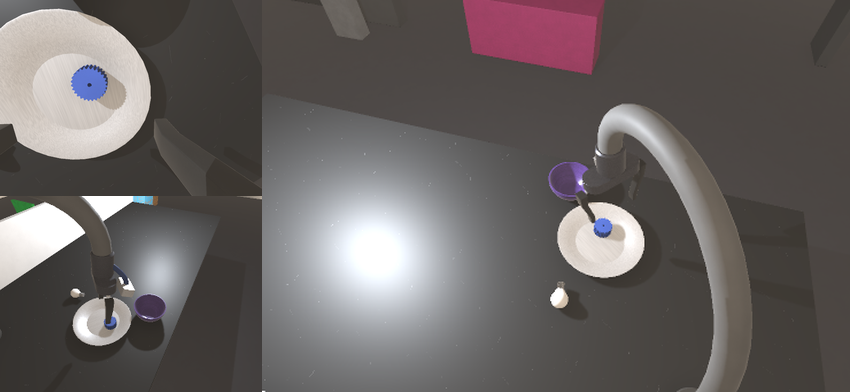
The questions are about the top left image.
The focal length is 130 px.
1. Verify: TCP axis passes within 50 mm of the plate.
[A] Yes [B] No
[B]
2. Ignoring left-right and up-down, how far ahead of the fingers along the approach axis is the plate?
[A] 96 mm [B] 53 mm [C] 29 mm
[A]
